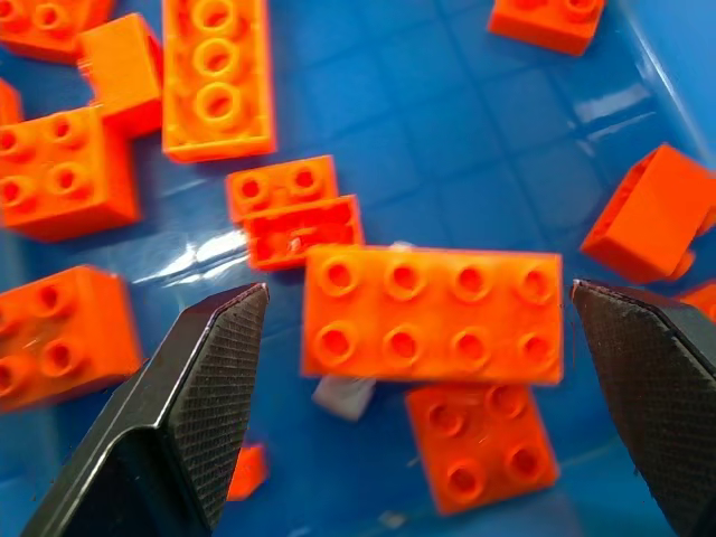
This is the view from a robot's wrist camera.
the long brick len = 61 mm
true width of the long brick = 30 mm
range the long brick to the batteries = 31 mm
